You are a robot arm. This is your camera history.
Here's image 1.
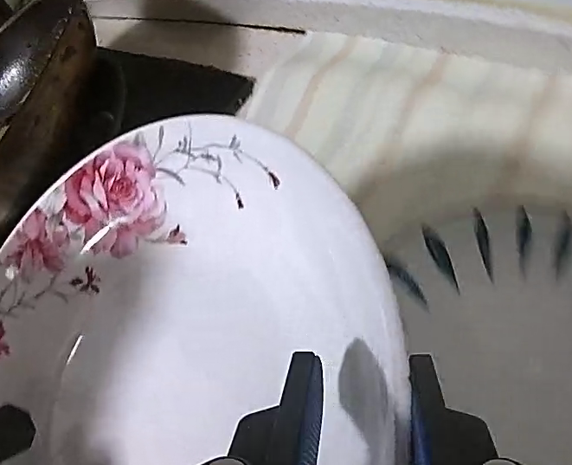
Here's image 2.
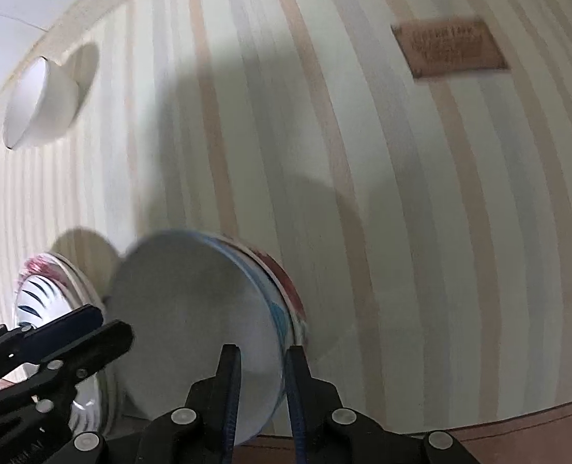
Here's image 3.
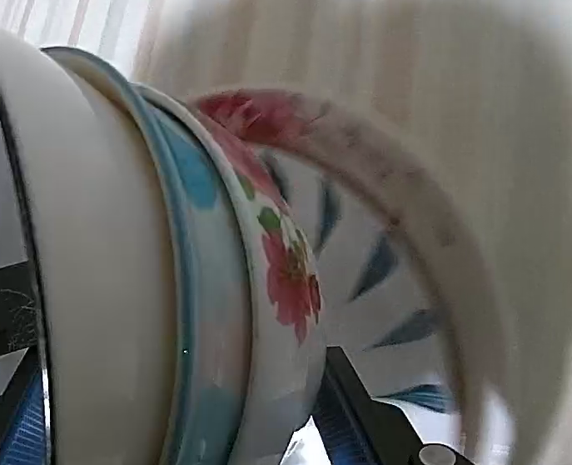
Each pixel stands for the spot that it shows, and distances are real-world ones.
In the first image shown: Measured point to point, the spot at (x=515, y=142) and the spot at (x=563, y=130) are 2.9 cm apart.
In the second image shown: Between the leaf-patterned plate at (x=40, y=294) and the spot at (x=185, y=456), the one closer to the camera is the spot at (x=185, y=456).
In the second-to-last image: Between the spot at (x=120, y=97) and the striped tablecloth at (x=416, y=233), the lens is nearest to the striped tablecloth at (x=416, y=233).
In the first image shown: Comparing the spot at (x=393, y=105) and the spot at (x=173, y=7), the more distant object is the spot at (x=173, y=7).
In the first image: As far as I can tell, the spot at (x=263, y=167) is 16.0 cm from the camera.
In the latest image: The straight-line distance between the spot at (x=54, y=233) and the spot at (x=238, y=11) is 19.4 cm.
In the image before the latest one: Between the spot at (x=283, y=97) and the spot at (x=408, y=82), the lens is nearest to the spot at (x=408, y=82).
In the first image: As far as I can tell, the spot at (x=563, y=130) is 27.0 cm from the camera.
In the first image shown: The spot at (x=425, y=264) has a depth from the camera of 28.5 cm.
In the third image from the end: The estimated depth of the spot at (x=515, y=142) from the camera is 28.4 cm.
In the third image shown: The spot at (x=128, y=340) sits 7.1 cm from the camera.
